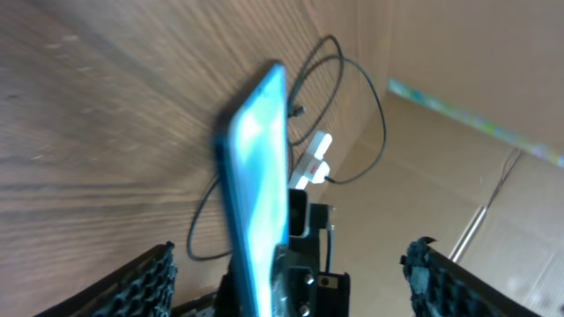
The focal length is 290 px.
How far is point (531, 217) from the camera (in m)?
0.841
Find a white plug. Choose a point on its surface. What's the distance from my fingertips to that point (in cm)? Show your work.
Where the fingertips would meet: pixel (279, 260), depth ≈ 9.5 cm
White plug: pixel (312, 167), depth ≈ 60.1 cm
Forward = object depth − fingertip depth = 60.1 − 9.5 = 50.6 cm
Right of the fingertips ≈ 6.3 cm
Down from the fingertips ≈ -1.5 cm
Straight-line distance = √(forward² + right² + down²) = √(50.6² + 6.3² + (-1.5)²) = 51.0 cm
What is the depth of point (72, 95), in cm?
18.4
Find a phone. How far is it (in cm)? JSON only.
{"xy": [251, 133], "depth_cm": 9.8}
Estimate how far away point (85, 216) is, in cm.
23.9
